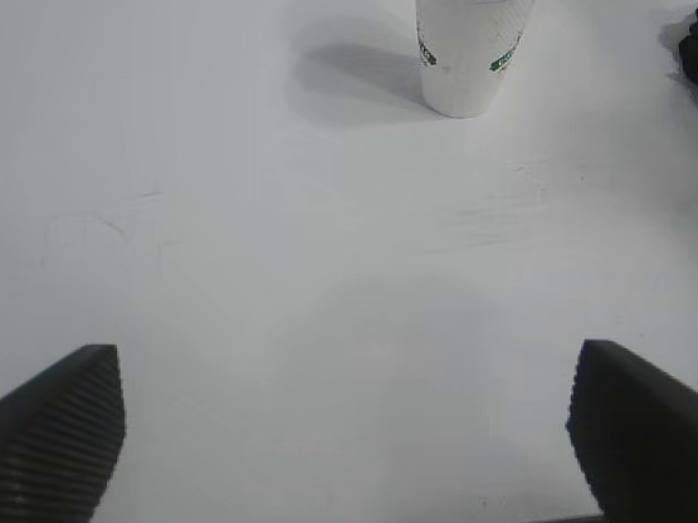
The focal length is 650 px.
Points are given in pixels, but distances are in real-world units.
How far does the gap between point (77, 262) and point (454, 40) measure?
0.925 feet

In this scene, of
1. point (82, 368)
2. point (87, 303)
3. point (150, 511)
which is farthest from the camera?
point (87, 303)

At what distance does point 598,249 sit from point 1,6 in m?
0.521

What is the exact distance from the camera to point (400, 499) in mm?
352

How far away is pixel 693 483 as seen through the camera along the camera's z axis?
0.288 ft

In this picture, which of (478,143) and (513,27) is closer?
(513,27)

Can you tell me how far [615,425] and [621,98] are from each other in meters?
0.435

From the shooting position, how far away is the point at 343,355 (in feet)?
1.286

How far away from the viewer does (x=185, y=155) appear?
46.9 centimetres

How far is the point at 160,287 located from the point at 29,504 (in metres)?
0.335

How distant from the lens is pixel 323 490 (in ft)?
1.167

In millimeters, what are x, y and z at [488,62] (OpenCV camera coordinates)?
(91, -131, 420)

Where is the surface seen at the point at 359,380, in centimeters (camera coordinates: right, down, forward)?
(0.6, 7.0, 38.4)

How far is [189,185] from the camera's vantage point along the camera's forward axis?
456 mm

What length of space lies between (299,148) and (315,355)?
159 millimetres

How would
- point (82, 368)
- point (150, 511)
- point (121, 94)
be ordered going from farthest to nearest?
point (121, 94), point (150, 511), point (82, 368)

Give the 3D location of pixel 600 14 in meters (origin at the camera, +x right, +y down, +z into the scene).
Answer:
(0.208, -0.204, 0.529)

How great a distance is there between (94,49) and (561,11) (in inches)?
15.12

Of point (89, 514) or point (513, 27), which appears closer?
point (89, 514)

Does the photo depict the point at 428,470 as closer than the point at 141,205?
Yes

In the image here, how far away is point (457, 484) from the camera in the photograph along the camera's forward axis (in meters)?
0.355

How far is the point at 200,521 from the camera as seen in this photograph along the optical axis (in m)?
0.351

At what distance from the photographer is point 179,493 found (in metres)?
0.357
